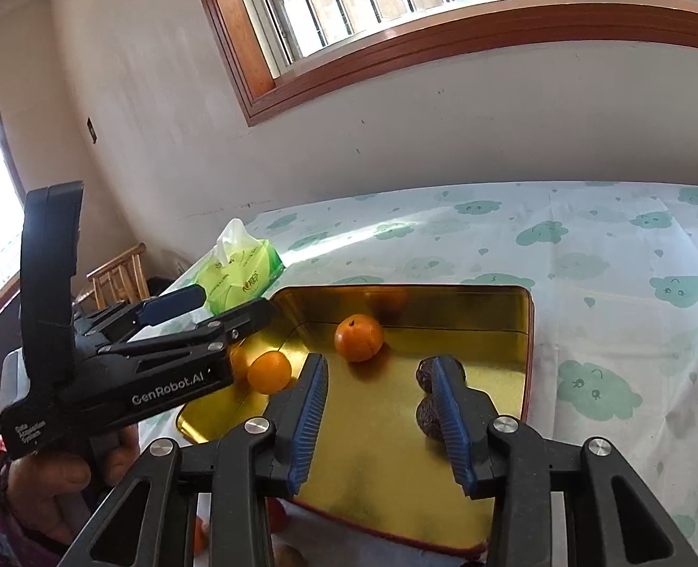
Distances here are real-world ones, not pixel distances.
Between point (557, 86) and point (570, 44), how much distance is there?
85mm

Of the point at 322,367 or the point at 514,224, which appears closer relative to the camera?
the point at 322,367

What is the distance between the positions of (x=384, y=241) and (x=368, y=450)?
291 millimetres

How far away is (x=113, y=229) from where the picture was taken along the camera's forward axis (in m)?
2.241

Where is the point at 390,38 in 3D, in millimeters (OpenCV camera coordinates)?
(68, -464, 494)

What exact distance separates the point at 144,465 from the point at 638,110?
2.176 ft

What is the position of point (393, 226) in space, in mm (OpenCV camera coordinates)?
(64, -83, 468)

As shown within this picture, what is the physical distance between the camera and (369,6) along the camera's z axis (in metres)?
0.644

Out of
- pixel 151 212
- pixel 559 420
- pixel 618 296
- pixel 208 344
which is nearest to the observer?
pixel 208 344

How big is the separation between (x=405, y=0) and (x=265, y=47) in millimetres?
417

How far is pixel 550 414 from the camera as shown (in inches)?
6.65

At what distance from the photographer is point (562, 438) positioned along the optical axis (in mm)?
152

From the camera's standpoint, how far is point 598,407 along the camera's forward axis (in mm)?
154

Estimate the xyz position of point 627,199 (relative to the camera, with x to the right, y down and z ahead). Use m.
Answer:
(0.365, -0.112, 0.309)

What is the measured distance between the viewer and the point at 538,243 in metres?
0.313

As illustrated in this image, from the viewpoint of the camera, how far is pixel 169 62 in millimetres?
858

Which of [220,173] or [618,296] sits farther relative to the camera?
[220,173]

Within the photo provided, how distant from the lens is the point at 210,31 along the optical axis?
0.691 metres

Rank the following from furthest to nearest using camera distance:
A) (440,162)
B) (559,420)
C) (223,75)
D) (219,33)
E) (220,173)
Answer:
(220,173), (223,75), (219,33), (440,162), (559,420)

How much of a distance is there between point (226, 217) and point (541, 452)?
4.289ft

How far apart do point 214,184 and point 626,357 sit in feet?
4.152

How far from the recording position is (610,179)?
1.384 ft
